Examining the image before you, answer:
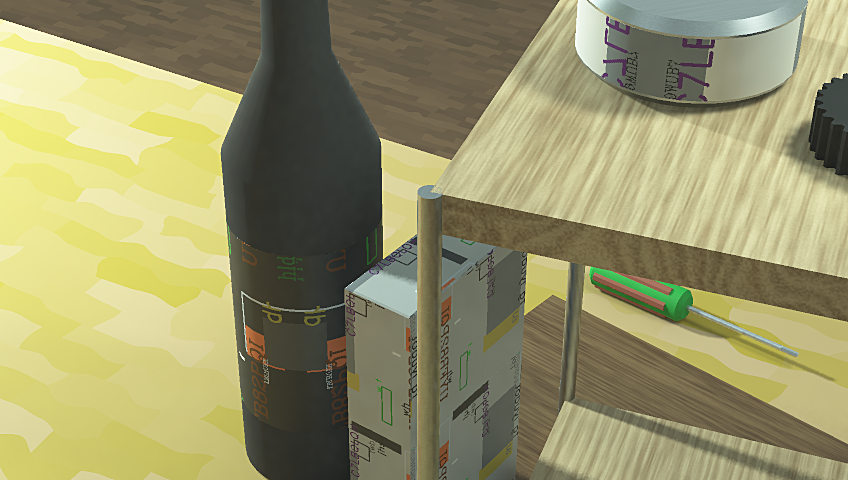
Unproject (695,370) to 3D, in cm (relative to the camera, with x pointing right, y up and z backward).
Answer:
(15.6, -7.5, -87.9)

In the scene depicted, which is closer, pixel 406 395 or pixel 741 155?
pixel 741 155

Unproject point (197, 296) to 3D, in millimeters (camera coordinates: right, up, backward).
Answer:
(-139, -35, -937)

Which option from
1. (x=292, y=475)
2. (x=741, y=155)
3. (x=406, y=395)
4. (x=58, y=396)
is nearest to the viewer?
(x=741, y=155)

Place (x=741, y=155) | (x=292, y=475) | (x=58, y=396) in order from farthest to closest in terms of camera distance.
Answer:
(x=58, y=396) > (x=292, y=475) > (x=741, y=155)

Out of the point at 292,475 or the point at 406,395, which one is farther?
the point at 292,475

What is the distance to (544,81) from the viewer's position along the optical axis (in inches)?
22.61

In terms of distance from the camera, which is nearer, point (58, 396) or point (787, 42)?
point (787, 42)

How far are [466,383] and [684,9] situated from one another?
0.779ft

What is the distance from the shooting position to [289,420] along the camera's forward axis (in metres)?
0.772

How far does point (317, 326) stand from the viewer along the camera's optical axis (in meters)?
0.737

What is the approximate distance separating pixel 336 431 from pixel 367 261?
10.0 centimetres

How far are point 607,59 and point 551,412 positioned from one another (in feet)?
1.086

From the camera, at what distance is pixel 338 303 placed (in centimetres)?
73.3

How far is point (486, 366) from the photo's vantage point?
2.383ft

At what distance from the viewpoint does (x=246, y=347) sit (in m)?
0.762

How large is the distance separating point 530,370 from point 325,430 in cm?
15.3

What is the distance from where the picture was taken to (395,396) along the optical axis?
2.232 feet

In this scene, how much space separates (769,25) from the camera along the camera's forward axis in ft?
1.781

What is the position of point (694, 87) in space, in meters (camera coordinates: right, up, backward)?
(0.097, 0.055, -0.549)

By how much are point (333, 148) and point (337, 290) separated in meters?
0.075

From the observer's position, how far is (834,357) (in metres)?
0.891

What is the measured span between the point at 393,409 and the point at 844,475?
0.255 meters
